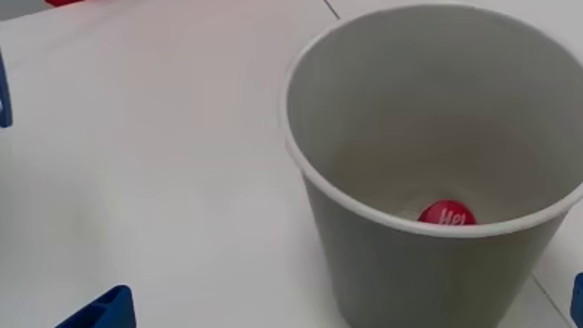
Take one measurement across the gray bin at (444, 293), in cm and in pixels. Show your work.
Physical size ≈ 19.3 cm
Opposite edges: (290, 73), (544, 249)
Size in pixels = √((544 - 290)² + (249 - 73)²) = 309 px
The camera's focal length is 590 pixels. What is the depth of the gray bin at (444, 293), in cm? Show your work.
Depth = focal length × physical size / size in pixels = 590 × 19.3 / 309 = 36.9 cm
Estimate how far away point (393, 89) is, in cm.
48.8
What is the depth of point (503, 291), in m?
0.387
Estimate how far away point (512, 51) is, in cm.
44.0
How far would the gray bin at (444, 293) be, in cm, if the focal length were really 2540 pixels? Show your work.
Depth = focal length × physical size / size in pixels = 2540 × 19.3 / 309 = 158.6 cm
